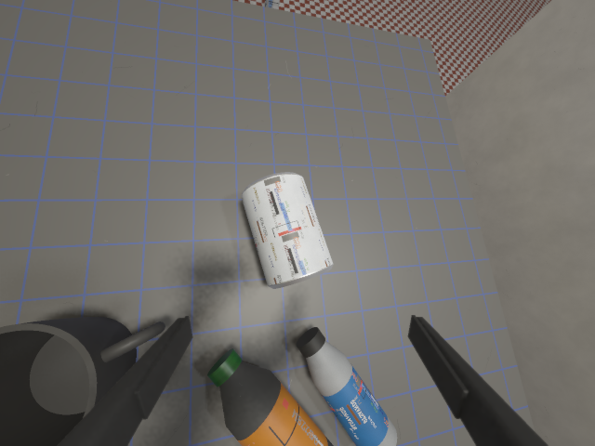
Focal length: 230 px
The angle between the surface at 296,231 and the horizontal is 0°.
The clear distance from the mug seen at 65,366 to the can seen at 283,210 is 9.7cm.
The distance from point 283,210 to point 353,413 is 20.9cm.
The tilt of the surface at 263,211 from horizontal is 39°.
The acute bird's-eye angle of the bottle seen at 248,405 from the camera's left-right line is 48°.
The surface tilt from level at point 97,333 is 85°.
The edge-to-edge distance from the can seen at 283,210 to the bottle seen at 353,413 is 5.7cm.
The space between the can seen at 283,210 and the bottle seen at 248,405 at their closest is 6.7cm.
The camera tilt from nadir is 19°.
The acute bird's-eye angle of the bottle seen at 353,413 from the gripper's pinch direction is 54°.
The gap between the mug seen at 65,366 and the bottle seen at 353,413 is 12.9cm.
